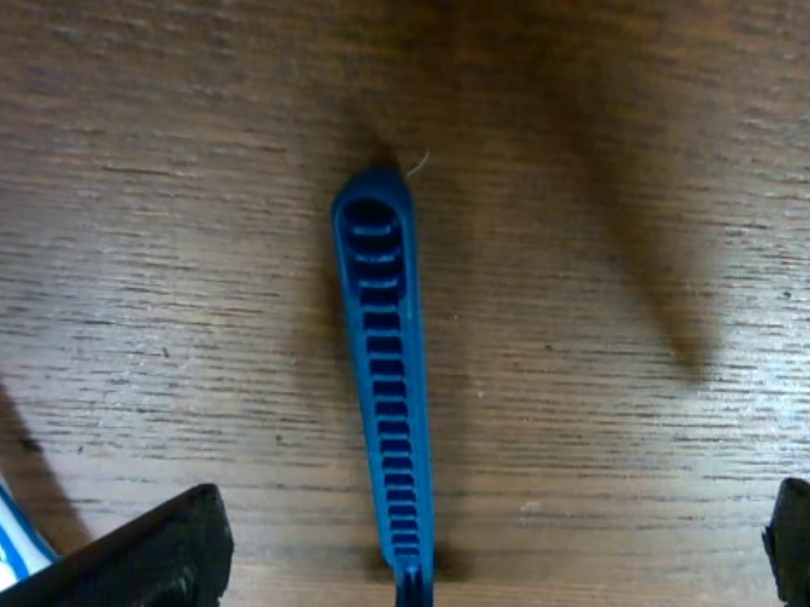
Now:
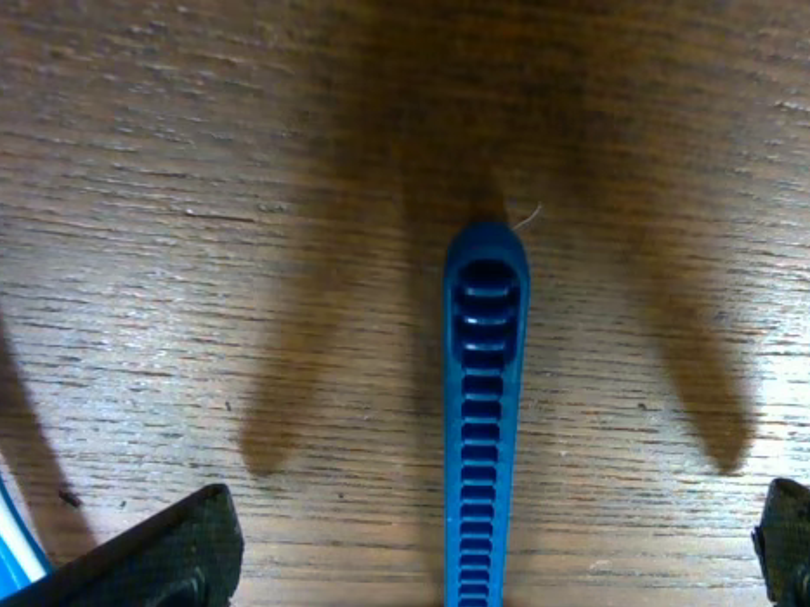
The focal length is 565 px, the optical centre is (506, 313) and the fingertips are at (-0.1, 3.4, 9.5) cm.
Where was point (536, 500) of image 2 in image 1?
[461, 442]
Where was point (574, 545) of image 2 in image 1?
[504, 486]
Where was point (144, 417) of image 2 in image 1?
[90, 364]
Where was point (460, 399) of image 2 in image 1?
[363, 335]
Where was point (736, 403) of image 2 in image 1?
[639, 343]
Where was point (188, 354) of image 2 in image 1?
[123, 302]
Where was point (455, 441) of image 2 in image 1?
[365, 377]
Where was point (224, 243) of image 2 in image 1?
[144, 196]
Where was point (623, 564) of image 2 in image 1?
[553, 505]
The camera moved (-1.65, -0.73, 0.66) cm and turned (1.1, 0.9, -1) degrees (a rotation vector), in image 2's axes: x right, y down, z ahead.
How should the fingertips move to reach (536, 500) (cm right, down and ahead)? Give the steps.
Same point in image 1: (461, 442)
Lens distortion: small
Corrected for the turn = (461, 442) rotated by (-1.1, -0.9, 1) degrees = (449, 453)
Shift in x = 449 - 536 = -87 px
Pixels from centre = 449 - 506 = -57 px
Depth = (focal length * move right - pixels from centre * move ahead) / shift = (565 * (-1.65) - (-57) * 0.66) / (-87) = (-932.25 - (-37.62)) / (-87) = -894.63 / (-87) = 10.3 cm
Right of the camera = (x - centre x) * depth / focal length = (536 - 506) * 10.3 / 565 = 0.5 cm
Down from the camera = (y - centre y) * depth / focal length = (500 - 313) * 10.3 / 565 = 3.4 cm
From the fingertips = (right, down, depth) - fingertips = (0.5, 3.4, 10.3) - (-0.1, 3.4, 9.5) = (0.6, 0.0, 0.8) cm
Between the fingers? maybe
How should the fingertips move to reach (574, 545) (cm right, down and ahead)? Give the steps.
Same point in image 1: (504, 486)
Lens distortion: small
Corrected for the turn = (504, 486) rotated by (-1.1, -0.9, 1) degrees = (492, 498)
Shift in x = 492 - 574 = -82 px
Pixels from centre = 492 - 506 = -14 px
Depth = (focal length * move right - pixels from centre * move ahead) / shift = (565 * (-1.65) - (-14) * 0.66) / (-82) = (-932.25 - (-9.24)) / (-82) = -923.01 / (-82) = 11.3 cm
Right of the camera = (x - centre x) * depth / focal length = (574 - 506) * 11.3 / 565 = 1.4 cm
Down from the camera = (y - centre y) * depth / focal length = (545 - 313) * 11.3 / 565 = 4.6 cm
From the fingertips = (right, down, depth) - fingertips = (1.4, 4.6, 11.3) - (-0.1, 3.4, 9.5) = (1.5, 1.2, 1.8) cm
Between the fingers? no
